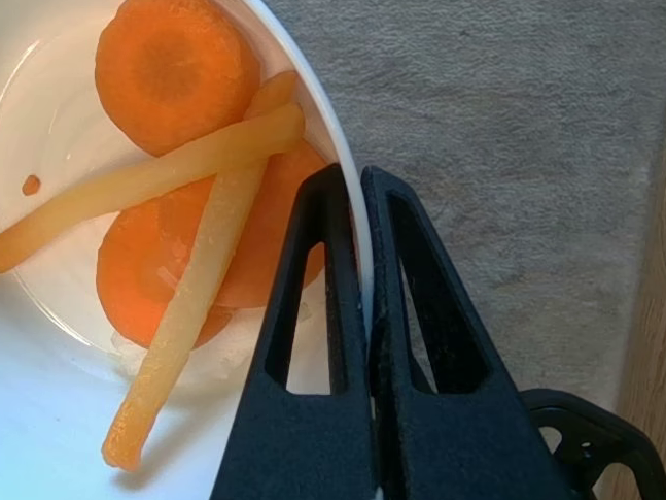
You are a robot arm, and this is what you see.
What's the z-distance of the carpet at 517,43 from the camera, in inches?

28 inches

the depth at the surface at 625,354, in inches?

32 inches

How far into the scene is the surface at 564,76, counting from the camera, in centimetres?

72 centimetres

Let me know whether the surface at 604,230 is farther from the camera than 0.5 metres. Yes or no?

yes

